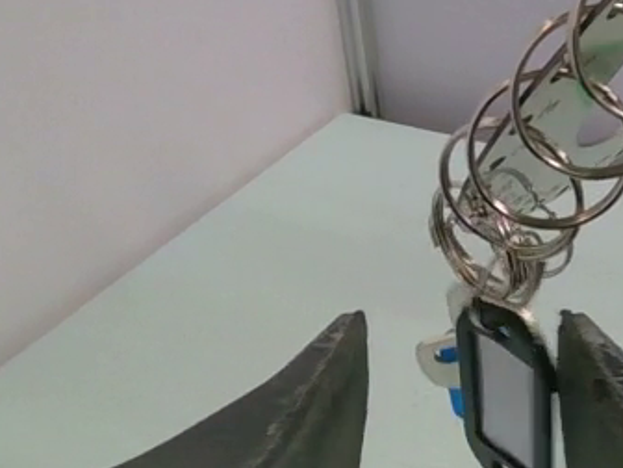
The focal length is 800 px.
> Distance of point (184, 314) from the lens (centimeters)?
76.3
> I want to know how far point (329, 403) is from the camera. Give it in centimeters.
10.2
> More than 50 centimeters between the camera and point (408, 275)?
Yes.
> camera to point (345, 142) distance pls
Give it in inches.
38.7
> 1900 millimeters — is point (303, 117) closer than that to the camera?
Yes.
